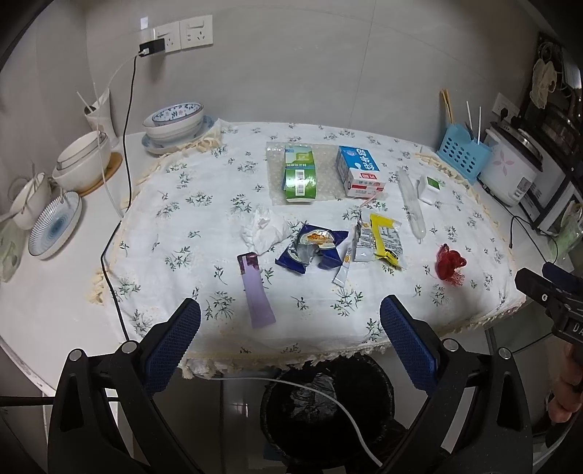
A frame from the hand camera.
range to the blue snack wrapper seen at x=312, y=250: 29.2 cm
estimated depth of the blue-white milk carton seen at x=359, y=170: 36.8 cm
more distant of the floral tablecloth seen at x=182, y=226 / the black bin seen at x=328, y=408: the black bin
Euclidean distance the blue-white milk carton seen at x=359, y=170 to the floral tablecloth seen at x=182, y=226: 30.9 cm
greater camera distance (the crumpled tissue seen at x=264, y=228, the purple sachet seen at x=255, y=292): the crumpled tissue
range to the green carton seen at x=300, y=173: 34.2 cm
